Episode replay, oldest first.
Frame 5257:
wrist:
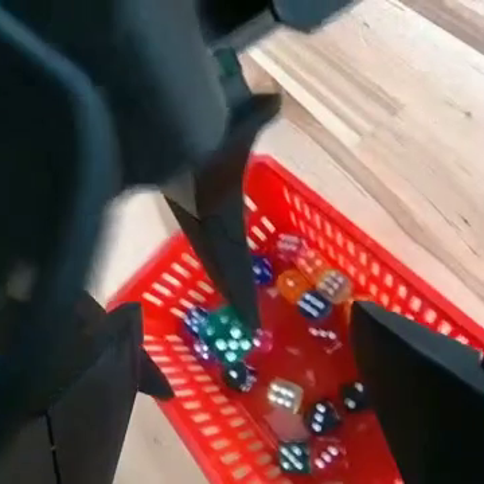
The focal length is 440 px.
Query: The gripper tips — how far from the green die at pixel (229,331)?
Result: 13 cm
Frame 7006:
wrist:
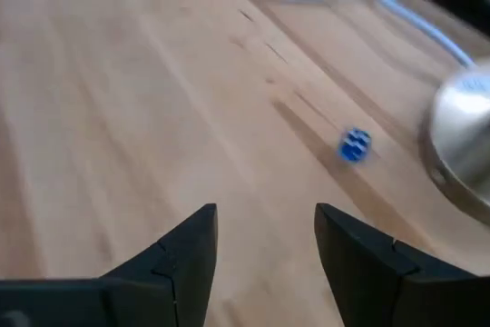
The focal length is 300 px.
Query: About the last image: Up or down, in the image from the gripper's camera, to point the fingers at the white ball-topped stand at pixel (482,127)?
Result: Up
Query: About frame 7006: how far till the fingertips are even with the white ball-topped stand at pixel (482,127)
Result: 6 cm
